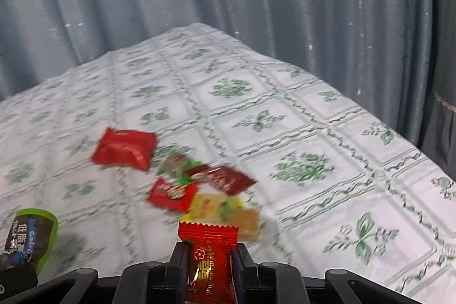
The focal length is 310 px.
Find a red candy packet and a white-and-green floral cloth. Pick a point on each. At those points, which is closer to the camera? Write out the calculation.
Red candy packet: pixel (122, 148), depth ≈ 30.6 cm
White-and-green floral cloth: pixel (343, 193), depth ≈ 22.4 cm
Depths: 22.4 < 30.6
Closer to the camera: white-and-green floral cloth
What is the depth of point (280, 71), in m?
0.403
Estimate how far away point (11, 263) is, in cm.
15.6
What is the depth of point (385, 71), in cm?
105.4
